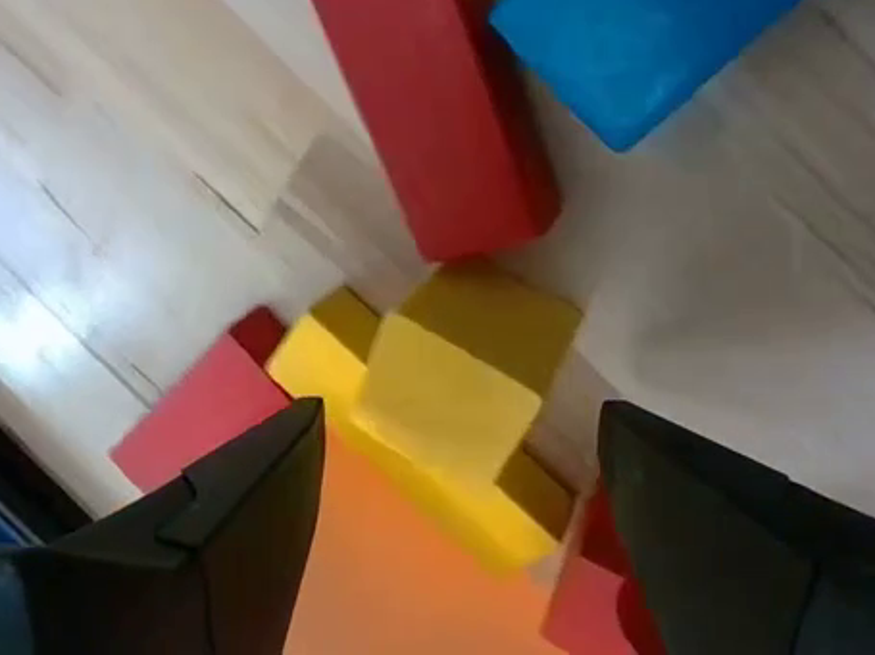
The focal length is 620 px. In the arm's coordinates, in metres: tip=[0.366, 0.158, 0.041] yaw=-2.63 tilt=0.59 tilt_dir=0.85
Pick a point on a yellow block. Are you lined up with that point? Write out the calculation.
Yellow block: at (447, 396)
Going straight down, the gripper lands at: (463, 423)
Error right in the image ~ -0.003 m
Error up in the image ~ 0.004 m
Image right, in the arm's axes = (cos(yaw), sin(yaw)) = (cos(-2.63), sin(-2.63)) = (-0.872, -0.490)
Image up, in the arm's axes = (-sin(yaw), cos(yaw)) = (0.490, -0.872)
Move = error right * image right + error up * image up = -0.003 * (-0.872, -0.490) + 0.004 * (0.490, -0.872) = (0.005, -0.002) m
Target = tip + move = (0.366, 0.158) + (0.005, -0.002) = (0.371, 0.156) m
Length of the move = sqrt(0.005**2 + (-0.002)**2) = 0.005 m
Lined up (within 0.02 m)? 0.005 < 0.02, so yes
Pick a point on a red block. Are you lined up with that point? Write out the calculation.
Red block: at (429, 120)
Going straight down, the gripper lands at: (463, 423)
Error right in the image ~ -0.016 m
Error up in the image ~ 0.048 m
Image right, in the arm's axes = (cos(yaw), sin(yaw)) = (cos(-2.63), sin(-2.63)) = (-0.872, -0.490)
Image up, in the arm's axes = (-sin(yaw), cos(yaw)) = (0.490, -0.872)
Move = error right * image right + error up * image up = -0.016 * (-0.872, -0.490) + 0.048 * (0.490, -0.872) = (0.037, -0.034) m
Target = tip + move = (0.366, 0.158) + (0.037, -0.034) = (0.403, 0.124) m
Length of the move = sqrt(0.037**2 + (-0.034)**2) = 0.050 m
Lined up (within 0.02 m)? 0.050 >= 0.02, so no
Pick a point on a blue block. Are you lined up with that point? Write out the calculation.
Blue block: at (652, 33)
Going straight down, the gripper lands at: (463, 423)
Error right in the image ~ 0.016 m
Error up in the image ~ 0.062 m
Image right, in the arm's axes = (cos(yaw), sin(yaw)) = (cos(-2.63), sin(-2.63)) = (-0.872, -0.490)
Image up, in the arm's axes = (-sin(yaw), cos(yaw)) = (0.490, -0.872)
Move = error right * image right + error up * image up = 0.016 * (-0.872, -0.490) + 0.062 * (0.490, -0.872) = (0.016, -0.062) m
Target = tip + move = (0.366, 0.158) + (0.016, -0.062) = (0.382, 0.096) m
Length of the move = sqrt(0.016**2 + (-0.062)**2) = 0.064 m
Lined up (within 0.02 m)? 0.064 >= 0.02, so no
